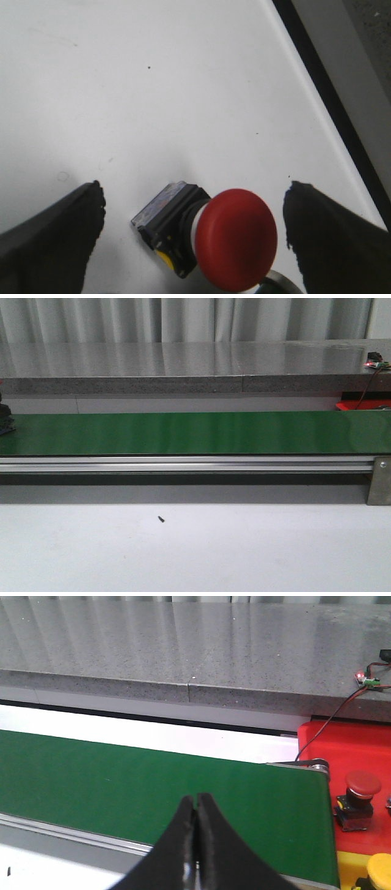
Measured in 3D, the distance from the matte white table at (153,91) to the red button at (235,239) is 11.0 cm.
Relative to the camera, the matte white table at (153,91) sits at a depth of 19.2 cm.
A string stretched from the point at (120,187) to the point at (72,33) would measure 9.2 cm.
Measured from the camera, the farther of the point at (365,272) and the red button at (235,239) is the red button at (235,239).
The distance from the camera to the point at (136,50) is 19.0 cm.
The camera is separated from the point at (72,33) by 17.2 cm.
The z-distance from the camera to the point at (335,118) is 28.0 cm.
